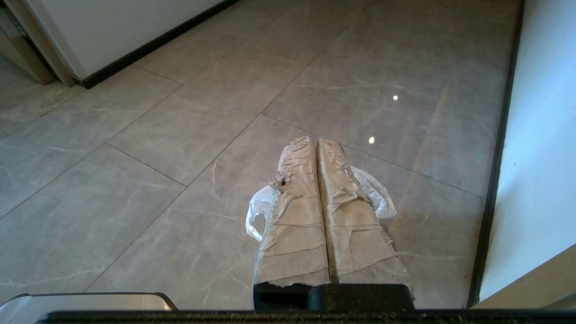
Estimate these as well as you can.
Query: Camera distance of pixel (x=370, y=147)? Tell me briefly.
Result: It's 40.2 in away.
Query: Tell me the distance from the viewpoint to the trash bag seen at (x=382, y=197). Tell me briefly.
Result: Roughly 25.3 in.
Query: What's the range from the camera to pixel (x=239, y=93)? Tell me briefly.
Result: Looks like 49.0 in.
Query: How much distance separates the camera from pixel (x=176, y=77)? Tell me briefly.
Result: It's 52.8 in away.
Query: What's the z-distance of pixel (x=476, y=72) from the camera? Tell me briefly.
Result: 52.0 in, roughly.
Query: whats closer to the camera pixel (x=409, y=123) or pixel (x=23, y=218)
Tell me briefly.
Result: Looks like pixel (x=23, y=218).
